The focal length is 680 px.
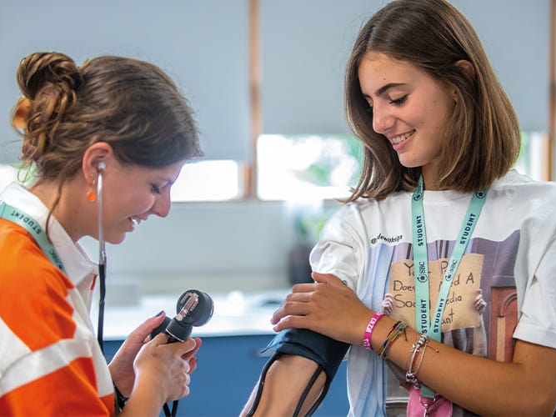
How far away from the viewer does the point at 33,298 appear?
1041 millimetres

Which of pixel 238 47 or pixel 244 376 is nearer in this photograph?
pixel 244 376

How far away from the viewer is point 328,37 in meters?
3.75

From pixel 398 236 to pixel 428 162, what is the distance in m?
0.18

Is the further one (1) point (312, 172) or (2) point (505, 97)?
(1) point (312, 172)

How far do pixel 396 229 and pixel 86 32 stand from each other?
2.62 metres

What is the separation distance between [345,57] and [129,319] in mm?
1893

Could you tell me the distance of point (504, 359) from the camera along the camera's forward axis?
4.42 ft

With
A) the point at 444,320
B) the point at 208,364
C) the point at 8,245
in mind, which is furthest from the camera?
the point at 208,364

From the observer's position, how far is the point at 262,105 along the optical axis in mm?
3728

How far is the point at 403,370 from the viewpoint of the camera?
1399 millimetres

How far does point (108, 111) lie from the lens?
121 cm

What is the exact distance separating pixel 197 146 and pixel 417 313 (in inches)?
22.4

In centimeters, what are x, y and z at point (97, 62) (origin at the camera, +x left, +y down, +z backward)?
(34, -27, -127)

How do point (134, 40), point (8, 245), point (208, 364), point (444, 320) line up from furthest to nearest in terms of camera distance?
1. point (134, 40)
2. point (208, 364)
3. point (444, 320)
4. point (8, 245)

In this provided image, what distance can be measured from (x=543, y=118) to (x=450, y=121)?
2.79 meters

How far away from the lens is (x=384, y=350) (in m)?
1.35

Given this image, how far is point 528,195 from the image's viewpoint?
4.73ft

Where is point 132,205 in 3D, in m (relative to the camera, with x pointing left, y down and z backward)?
(0.27, -0.01, -1.25)

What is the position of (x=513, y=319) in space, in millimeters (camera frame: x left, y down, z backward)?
(-467, 221, -1357)

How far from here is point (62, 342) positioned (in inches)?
41.8

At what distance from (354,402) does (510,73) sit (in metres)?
2.99

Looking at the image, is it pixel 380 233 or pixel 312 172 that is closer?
pixel 380 233
